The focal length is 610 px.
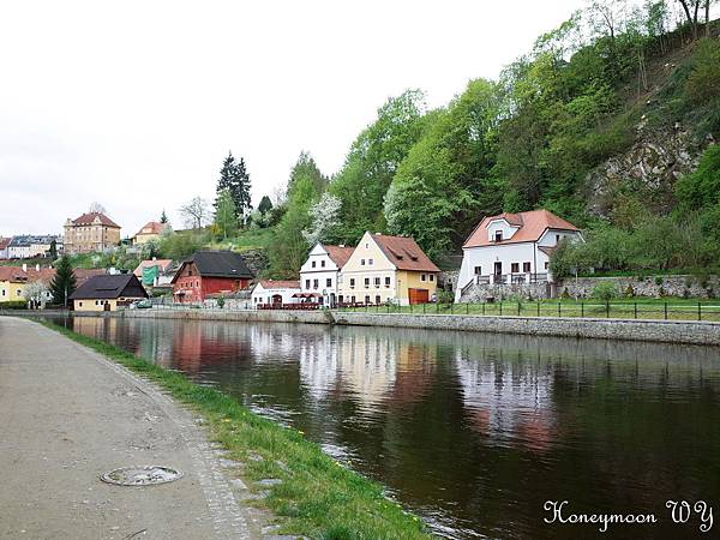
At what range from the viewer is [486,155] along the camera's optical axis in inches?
2975

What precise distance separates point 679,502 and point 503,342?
25702 mm

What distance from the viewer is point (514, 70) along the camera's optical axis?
77125 millimetres

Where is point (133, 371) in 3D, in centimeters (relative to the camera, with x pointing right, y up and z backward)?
(-726, -325, -1961)

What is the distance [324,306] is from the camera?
226 feet

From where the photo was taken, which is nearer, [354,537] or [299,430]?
[354,537]

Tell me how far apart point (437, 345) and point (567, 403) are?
58.5ft

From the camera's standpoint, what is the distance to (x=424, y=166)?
72.0 meters

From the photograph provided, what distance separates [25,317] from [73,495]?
3186 inches

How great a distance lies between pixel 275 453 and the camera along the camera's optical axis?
31.9 feet

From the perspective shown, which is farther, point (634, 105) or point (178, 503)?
point (634, 105)

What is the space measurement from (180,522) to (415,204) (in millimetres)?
66416

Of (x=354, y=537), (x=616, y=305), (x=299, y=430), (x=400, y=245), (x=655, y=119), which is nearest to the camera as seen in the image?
(x=354, y=537)

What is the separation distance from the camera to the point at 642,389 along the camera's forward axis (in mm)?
18359

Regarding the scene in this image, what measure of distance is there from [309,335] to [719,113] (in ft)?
127

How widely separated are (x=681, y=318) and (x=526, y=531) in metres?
28.6

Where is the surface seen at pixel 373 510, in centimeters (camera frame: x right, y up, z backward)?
(17, -295, -749)

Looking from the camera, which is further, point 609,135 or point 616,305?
point 609,135

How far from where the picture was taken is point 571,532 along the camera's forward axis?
802 centimetres

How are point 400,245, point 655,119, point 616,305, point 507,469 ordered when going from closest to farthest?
point 507,469 < point 616,305 < point 655,119 < point 400,245

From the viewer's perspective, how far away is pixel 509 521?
27.3 feet

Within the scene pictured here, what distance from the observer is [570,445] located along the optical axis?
11969mm

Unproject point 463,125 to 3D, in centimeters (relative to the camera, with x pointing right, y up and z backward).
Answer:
(1308, 1822, -7700)
